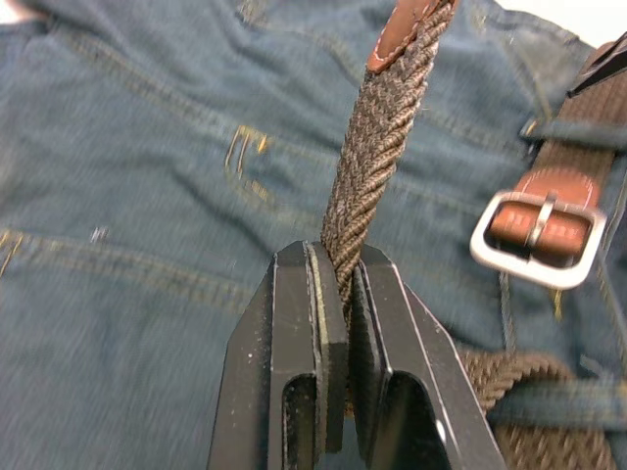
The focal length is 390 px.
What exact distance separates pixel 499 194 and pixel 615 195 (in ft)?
0.183

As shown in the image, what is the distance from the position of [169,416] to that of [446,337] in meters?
0.118

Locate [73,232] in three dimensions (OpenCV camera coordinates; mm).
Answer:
(-110, -1, 175)

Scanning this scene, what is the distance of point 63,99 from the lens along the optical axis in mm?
220

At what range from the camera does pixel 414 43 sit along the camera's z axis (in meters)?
0.079

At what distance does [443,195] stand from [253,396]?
0.552 feet

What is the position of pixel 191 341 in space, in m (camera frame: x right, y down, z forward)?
(-0.049, 0.043, 0.154)

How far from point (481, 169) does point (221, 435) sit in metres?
0.201

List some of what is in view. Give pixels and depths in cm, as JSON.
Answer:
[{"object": "braided belt", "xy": [367, 165], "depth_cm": 7.7}]

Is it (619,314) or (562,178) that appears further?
(562,178)

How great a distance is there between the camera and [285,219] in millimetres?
184

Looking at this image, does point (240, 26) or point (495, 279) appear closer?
point (495, 279)

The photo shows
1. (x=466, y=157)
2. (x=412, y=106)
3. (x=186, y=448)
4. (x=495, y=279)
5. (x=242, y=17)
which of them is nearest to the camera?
(x=412, y=106)

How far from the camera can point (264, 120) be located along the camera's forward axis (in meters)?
0.214

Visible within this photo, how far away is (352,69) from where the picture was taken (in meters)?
0.246

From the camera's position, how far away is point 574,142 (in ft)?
0.675

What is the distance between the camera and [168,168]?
198 millimetres

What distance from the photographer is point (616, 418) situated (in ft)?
0.404
